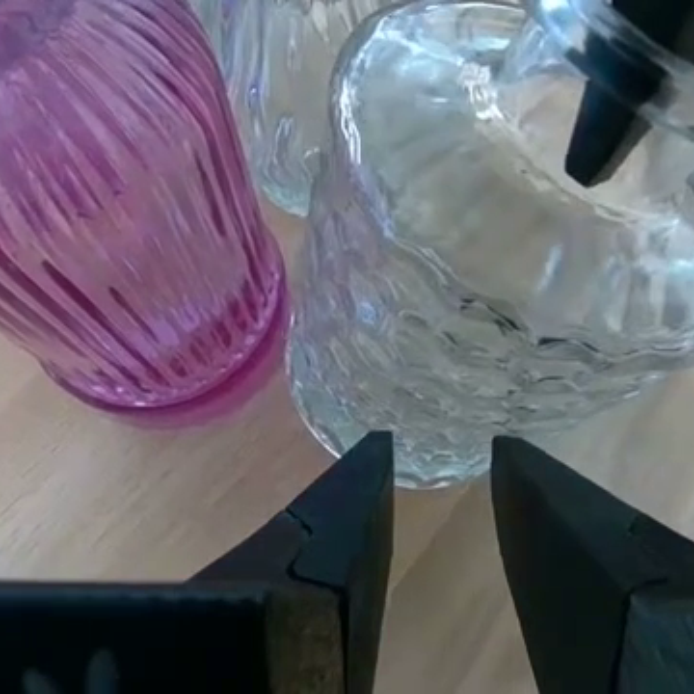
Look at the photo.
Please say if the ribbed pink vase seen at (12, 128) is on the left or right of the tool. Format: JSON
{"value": "left"}
